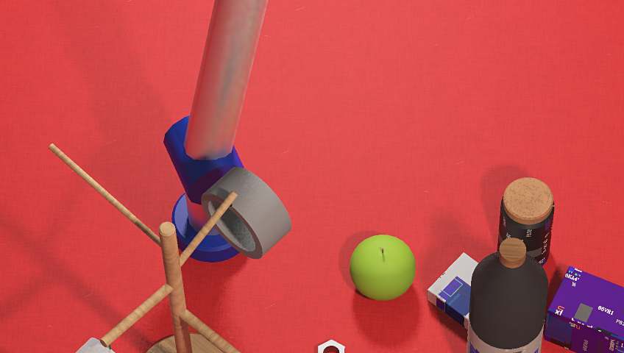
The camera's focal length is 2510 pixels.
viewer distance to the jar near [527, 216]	302cm
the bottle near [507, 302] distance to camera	282cm
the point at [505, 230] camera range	306cm
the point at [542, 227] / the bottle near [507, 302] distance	24cm
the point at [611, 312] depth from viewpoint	301cm
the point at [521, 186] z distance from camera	304cm
